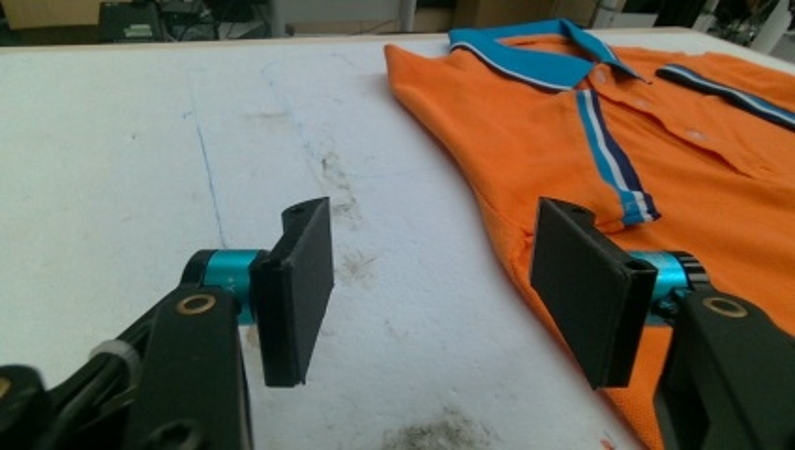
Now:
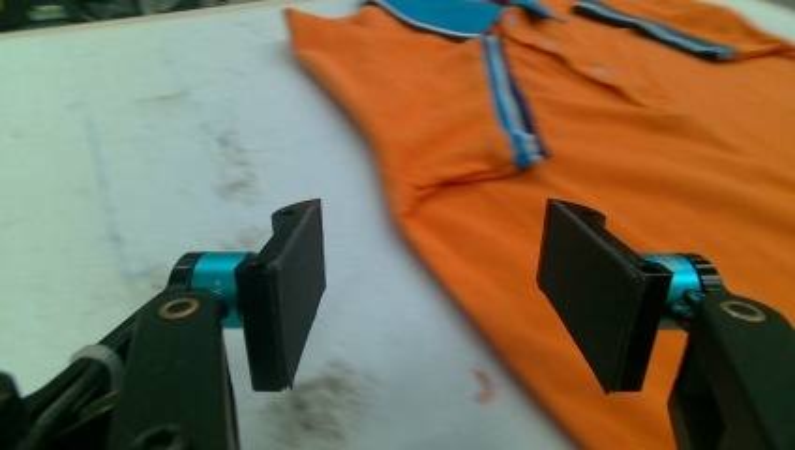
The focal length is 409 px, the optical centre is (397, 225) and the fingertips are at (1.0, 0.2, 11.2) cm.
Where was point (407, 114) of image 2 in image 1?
[507, 157]
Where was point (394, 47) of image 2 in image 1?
[489, 91]
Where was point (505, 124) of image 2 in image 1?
[608, 179]
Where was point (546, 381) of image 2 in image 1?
out of view
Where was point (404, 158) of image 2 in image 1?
[509, 201]
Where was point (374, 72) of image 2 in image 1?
[470, 112]
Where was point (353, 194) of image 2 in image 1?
[457, 231]
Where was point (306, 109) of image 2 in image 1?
[404, 141]
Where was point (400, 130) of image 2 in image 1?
[501, 172]
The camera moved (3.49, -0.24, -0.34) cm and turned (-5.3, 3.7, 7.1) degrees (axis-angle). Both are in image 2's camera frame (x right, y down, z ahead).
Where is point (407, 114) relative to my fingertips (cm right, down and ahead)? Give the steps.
In image 1: (507, 157)
Lens distortion: small
Corrected for the turn = (507, 157) rotated by (5.3, -3.7, -7.1) degrees = (470, 107)
Shift in x = 470 - 407 = 63 px
Pixels from centre = 470 - 397 = 73 px
Depth = (focal length · move right - pixels from centre · move ahead) / shift = (409 · 3.49 - 73 · (-0.34)) / 63 = (1427.41 - (-24.82)) / 63 = 1452.23 / 63 = 23.1 cm
Right of the camera = (x - centre x) · depth / focal length = (407 - 397) · 23.1 / 409 = 0.6 cm
Down from the camera = (y - centre y) · depth / focal length = (114 - 225) · 23.1 / 409 = -6.3 cm
Offset = (right, down, depth) - fingertips = (0.6, -6.3, 23.1) - (1.0, 0.2, 11.2) = (-0.4, -6.5, 11.9) cm
Is that point where the fingertips would close? no
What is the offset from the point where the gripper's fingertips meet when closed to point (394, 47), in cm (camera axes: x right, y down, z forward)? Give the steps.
In image 1: (489, 91)
Lens distortion: small
Corrected for the turn = (489, 91) rotated by (5.3, -3.7, -7.1) degrees = (445, 40)
Shift in x = 445 - 394 = 51 px
Pixels from centre = 445 - 397 = 48 px
Depth = (focal length · move right - pixels from centre · move ahead) / shift = (409 · 3.49 - 48 · (-0.34)) / 51 = (1427.41 - (-16.32)) / 51 = 1443.73 / 51 = 28.3 cm
Right of the camera = (x - centre x) · depth / focal length = (394 - 397) · 28.3 / 409 = -0.2 cm
Down from the camera = (y - centre y) · depth / focal length = (47 - 225) · 28.3 / 409 = -12.3 cm
Offset = (right, down, depth) - fingertips = (-0.2, -12.3, 28.3) - (1.0, 0.2, 11.2) = (-1.2, -12.5, 17.1) cm
Is that point where the fingertips would close? no
